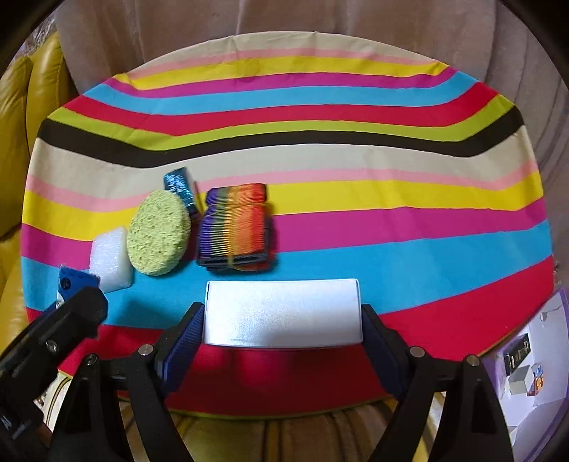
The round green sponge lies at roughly 170 mm from the camera.
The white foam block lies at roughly 164 mm from the camera.
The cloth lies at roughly 196 mm from the camera.
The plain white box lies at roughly 103 mm from the camera.
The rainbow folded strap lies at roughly 164 mm from the camera.
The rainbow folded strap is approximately 59 mm in width.
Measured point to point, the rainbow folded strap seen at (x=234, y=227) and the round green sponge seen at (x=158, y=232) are 72 mm apart.
